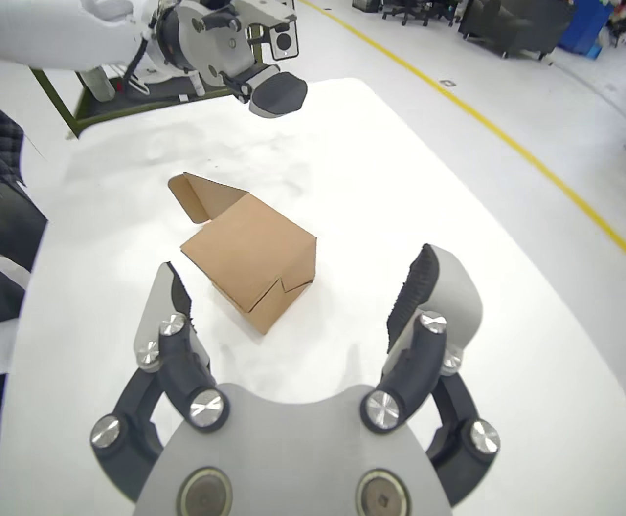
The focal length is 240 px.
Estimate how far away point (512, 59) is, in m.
2.796
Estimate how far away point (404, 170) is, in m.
0.355
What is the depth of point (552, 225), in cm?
126.0
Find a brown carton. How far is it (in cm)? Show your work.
Pixel: (259, 258)
Opposite edges: (204, 271), (264, 203)
Size in pixels = √((264 − 204)² + (271 − 203)²) = 91 px
Actual size ≈ 7.7 cm
Depth = focal length × actual size ÷ size in pixels = 240 × 7.7 ÷ 91 = 20.3 cm
